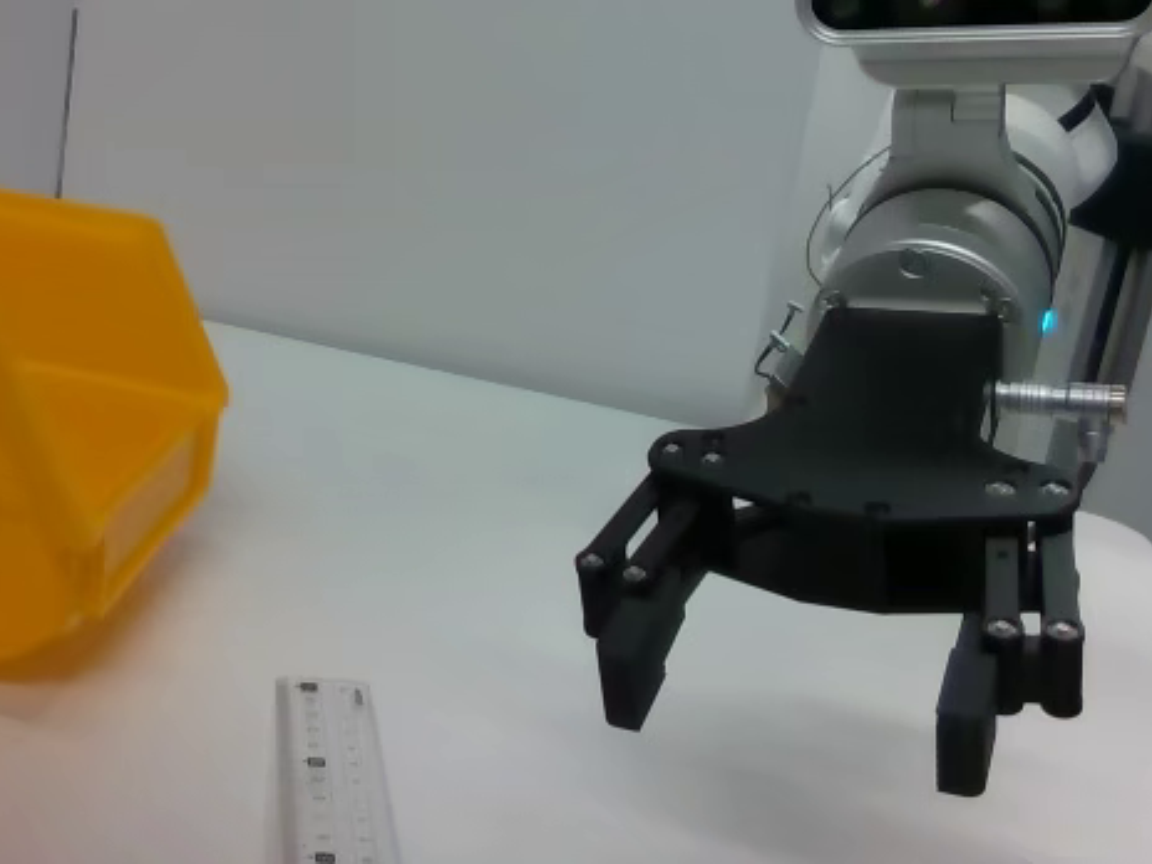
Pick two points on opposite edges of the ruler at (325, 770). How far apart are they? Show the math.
Real size ≈ 3.1 cm
Opposite edges: (276, 770), (383, 770)
Size in the image = 383 - 276 = 107 px
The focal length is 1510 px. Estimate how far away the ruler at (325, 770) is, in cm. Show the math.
Distance from the camera = focal length × real size / size in the image = 1510 × 3.1 / 107 = 43.7 cm
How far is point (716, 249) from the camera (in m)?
0.805
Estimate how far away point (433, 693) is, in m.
0.489
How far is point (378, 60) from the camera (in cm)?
81.7
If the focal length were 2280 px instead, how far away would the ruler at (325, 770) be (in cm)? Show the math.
Distance from the camera = focal length × real size / size in the image = 2280 × 3.1 / 107 = 66.1 cm
